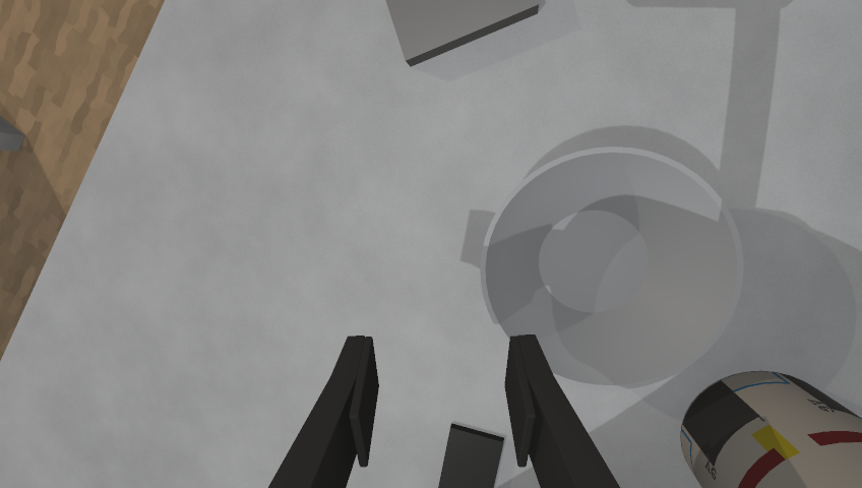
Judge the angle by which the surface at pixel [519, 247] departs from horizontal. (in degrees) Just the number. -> 46
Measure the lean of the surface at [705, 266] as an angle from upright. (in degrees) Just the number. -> 42
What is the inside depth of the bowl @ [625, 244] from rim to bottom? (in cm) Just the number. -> 2.6
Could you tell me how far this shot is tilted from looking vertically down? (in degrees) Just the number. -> 13
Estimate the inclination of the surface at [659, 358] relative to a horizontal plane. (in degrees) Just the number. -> 49
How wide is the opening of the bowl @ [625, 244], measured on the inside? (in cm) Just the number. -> 9.6
